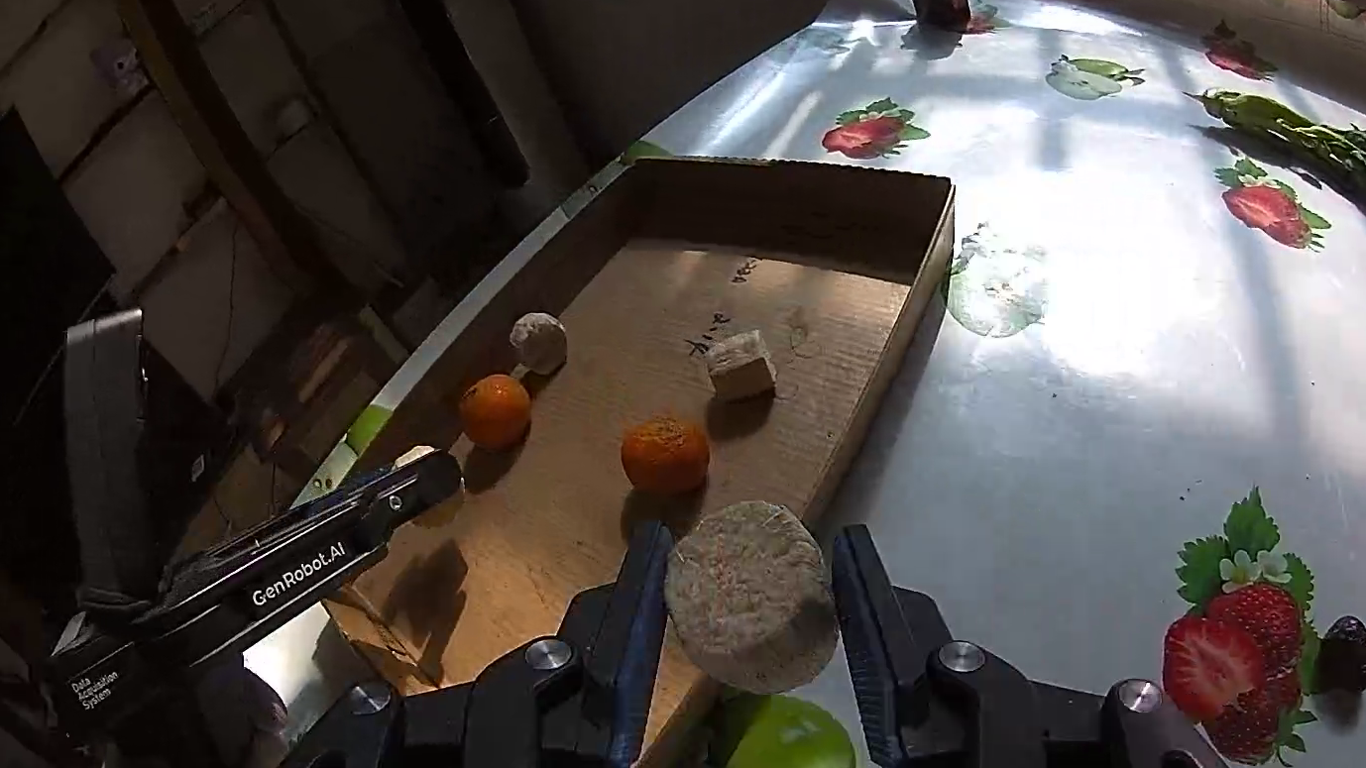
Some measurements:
Measure the width of the round tan cake at (746, 579) from the image. [inches]
1.2 in wide.

depth from camera for the round tan cake at (746, 579)
[inches]
That's 4.0 in.

